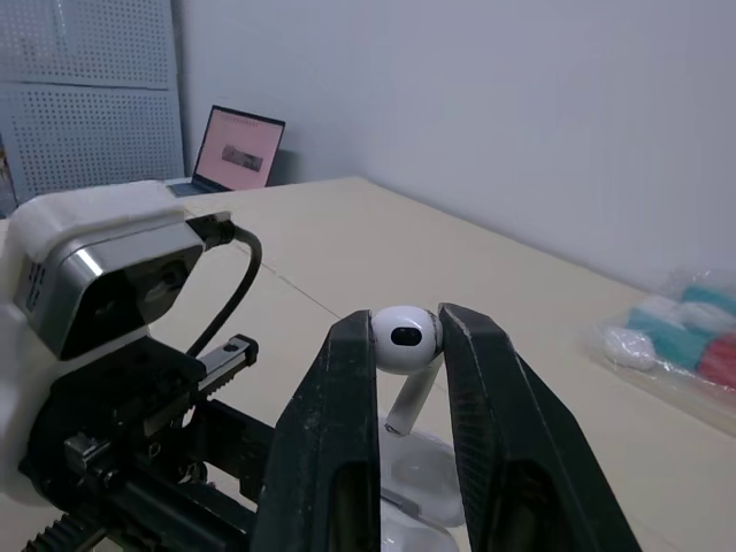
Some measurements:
[INFO] the spot at pixel x=69, y=63 z-depth (mm): 1064
[INFO] farther target (the spot at pixel x=560, y=422, the spot at pixel x=451, y=313): spot at pixel x=451, y=313
[INFO] camera range to the spot at pixel x=44, y=330 (mm): 116
